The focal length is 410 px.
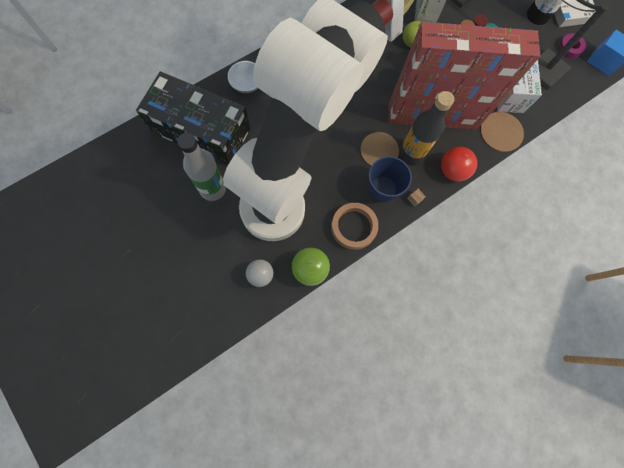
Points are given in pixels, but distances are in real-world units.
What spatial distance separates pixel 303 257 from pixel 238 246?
161 millimetres

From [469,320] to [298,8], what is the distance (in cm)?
176.4

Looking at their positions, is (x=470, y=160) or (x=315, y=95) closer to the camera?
(x=315, y=95)

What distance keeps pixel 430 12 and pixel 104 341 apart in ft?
3.447

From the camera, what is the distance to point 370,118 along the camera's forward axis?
0.991m

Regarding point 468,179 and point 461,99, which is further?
point 468,179

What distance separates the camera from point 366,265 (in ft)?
6.034

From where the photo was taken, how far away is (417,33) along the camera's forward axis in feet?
2.508

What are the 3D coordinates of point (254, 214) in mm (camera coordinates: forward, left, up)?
(880, 122, 42)

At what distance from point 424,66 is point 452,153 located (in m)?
0.212

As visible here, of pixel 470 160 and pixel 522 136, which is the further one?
pixel 522 136

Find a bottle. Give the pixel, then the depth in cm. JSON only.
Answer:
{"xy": [201, 168], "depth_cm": 77.5}

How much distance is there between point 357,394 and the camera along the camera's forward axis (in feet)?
5.593

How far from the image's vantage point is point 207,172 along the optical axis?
78.9cm

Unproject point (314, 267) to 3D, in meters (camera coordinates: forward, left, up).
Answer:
(0.824, -0.005, -0.066)

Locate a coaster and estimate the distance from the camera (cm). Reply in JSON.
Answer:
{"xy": [502, 132], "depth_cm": 99.1}

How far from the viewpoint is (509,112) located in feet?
3.311

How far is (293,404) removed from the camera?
1686 millimetres

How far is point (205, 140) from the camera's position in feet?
2.827

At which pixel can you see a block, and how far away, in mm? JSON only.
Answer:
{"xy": [416, 197], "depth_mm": 918}
